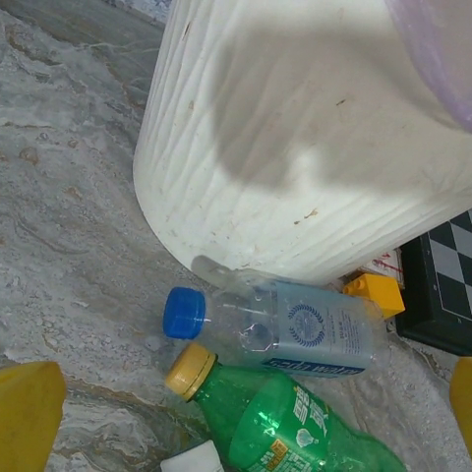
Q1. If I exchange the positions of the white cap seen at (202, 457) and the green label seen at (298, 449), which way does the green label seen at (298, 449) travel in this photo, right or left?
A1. left

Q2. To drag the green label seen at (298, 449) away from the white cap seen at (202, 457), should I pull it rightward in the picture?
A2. yes

